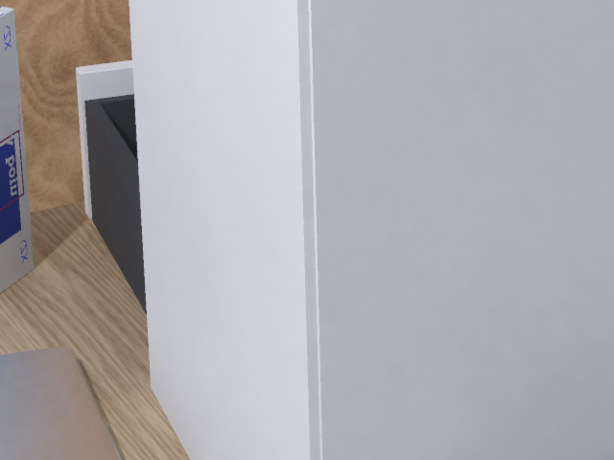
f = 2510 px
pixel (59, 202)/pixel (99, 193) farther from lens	Pixel (59, 202)
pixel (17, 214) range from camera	156 cm
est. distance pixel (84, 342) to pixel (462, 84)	50 cm
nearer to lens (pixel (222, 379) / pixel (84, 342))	Pixel (222, 379)
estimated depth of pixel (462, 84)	105 cm
